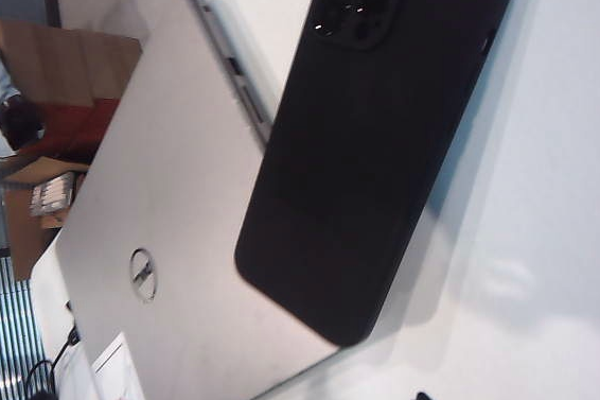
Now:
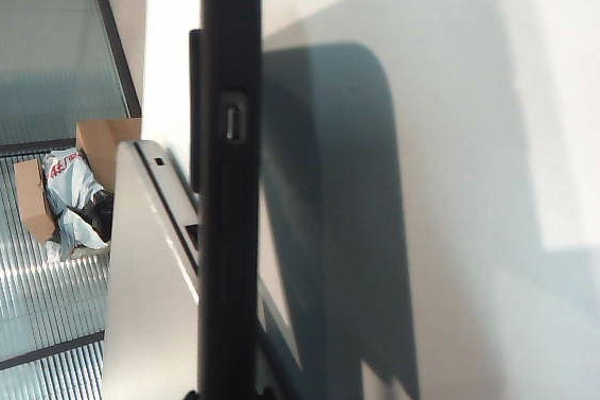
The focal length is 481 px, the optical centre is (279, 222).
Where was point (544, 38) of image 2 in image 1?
out of view
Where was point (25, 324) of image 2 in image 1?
out of view
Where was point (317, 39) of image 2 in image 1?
out of view
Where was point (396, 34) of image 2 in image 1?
out of view
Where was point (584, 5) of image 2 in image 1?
out of view
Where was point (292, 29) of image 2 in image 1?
out of view
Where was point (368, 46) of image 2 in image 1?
out of view
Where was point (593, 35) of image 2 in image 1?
out of view
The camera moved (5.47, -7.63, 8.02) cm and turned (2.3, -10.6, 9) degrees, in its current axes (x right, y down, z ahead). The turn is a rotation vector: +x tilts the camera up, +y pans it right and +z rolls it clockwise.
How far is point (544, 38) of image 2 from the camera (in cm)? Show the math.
Match in image 1: out of view, so can't triangulate
Estimated depth: about 7.3 cm
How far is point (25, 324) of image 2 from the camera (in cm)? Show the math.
Match in image 1: out of view, so can't triangulate
Estimated depth: about 153.9 cm
